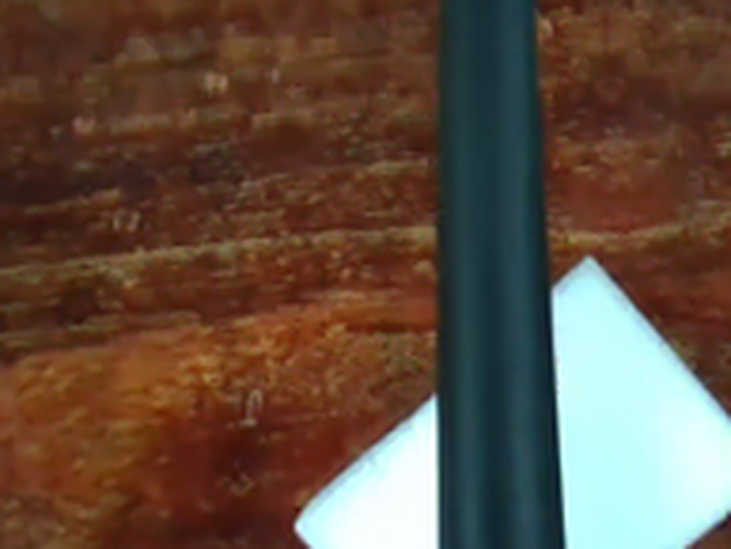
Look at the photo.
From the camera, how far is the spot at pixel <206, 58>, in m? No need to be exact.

I'd say 0.39 meters.

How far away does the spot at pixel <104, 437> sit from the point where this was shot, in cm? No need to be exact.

About 40 centimeters from the camera.

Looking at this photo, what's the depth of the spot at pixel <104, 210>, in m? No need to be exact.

Depth: 0.39 meters.

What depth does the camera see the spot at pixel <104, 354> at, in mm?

394 millimeters from the camera.

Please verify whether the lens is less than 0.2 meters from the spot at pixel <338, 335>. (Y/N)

N

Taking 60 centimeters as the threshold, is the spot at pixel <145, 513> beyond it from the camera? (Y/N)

N

